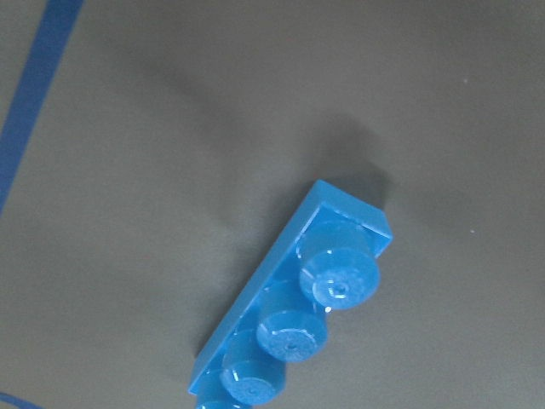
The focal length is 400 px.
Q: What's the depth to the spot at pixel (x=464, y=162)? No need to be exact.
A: roughly 15 cm
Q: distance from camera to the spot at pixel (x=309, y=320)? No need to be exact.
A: roughly 14 cm
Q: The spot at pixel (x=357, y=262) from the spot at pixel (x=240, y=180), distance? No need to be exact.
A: roughly 6 cm
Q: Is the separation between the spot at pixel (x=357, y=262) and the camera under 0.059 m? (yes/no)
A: no
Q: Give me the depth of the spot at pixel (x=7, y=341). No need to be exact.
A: roughly 21 cm
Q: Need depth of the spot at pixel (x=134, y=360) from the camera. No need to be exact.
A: roughly 22 cm
